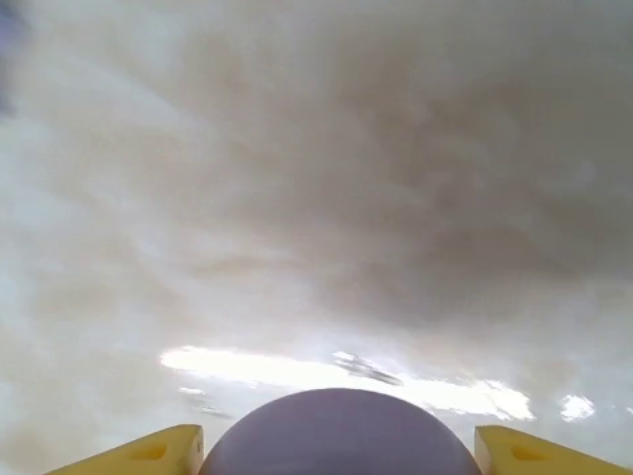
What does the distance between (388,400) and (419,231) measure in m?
0.061

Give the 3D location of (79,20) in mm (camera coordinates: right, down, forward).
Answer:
(-64, -59, 147)

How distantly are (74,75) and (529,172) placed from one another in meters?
0.125

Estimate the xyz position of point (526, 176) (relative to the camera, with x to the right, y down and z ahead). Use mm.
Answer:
(51, -15, 126)

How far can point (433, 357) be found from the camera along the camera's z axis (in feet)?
0.462

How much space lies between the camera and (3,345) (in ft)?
0.586

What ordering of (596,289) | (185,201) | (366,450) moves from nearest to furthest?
(366,450), (596,289), (185,201)

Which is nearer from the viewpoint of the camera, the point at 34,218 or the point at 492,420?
the point at 492,420

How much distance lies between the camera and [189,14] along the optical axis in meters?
0.139

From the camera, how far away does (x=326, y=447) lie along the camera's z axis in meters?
0.073

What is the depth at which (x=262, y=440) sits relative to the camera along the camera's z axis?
76 millimetres

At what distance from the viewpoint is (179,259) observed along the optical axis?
0.507 ft

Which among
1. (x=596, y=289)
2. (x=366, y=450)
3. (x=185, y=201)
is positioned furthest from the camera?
(x=185, y=201)

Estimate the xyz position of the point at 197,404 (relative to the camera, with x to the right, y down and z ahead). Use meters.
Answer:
(-0.037, 0.052, 0.164)

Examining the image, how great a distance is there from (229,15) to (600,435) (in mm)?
145

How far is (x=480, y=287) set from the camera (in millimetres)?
134

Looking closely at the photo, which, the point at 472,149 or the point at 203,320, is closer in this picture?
the point at 472,149

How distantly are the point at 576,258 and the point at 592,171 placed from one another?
21mm

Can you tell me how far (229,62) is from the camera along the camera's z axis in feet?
0.455

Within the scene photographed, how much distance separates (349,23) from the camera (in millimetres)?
129

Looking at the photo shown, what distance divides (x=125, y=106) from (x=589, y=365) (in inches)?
5.58

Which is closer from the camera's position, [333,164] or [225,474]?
[225,474]

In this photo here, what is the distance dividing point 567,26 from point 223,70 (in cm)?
8.4
